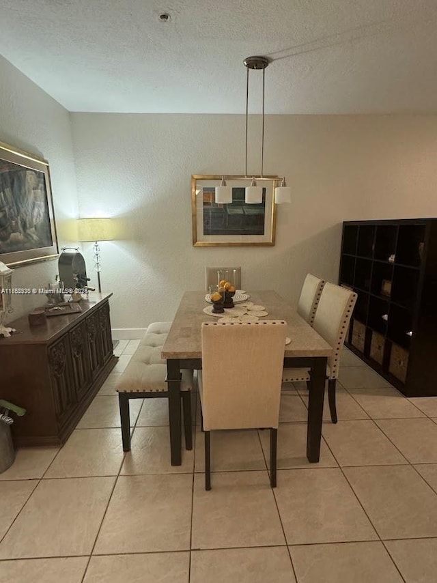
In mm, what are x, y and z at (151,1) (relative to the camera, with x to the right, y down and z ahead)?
(-367, -1584, 1659)

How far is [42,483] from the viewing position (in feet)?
5.62

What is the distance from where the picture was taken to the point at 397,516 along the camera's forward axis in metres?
1.51

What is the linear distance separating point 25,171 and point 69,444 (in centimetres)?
208

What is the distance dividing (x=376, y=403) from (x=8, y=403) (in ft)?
8.63

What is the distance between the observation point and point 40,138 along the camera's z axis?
8.91ft

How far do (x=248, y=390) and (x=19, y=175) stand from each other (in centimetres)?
232

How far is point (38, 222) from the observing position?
2.60 m

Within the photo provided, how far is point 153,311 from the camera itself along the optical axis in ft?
12.4

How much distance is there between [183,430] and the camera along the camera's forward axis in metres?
2.17

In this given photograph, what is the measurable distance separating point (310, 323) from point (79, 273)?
7.19 ft

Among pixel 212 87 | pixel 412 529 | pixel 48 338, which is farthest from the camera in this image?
pixel 212 87

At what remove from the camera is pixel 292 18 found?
1.81 metres

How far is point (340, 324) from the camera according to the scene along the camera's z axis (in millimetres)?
2037

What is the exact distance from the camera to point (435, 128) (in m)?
3.46

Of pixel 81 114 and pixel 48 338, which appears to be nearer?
pixel 48 338

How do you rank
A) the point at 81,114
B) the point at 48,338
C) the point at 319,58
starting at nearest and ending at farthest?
the point at 48,338 < the point at 319,58 < the point at 81,114

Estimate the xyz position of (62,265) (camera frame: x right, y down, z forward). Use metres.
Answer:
(-1.44, -0.24, 2.80)

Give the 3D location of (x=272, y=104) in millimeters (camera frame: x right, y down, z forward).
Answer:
(542, -1895, 3076)

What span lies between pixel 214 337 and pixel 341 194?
9.63ft

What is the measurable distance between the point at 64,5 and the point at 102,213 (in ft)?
6.62

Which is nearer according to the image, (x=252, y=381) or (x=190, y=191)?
(x=252, y=381)

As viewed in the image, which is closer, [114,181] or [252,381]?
[252,381]
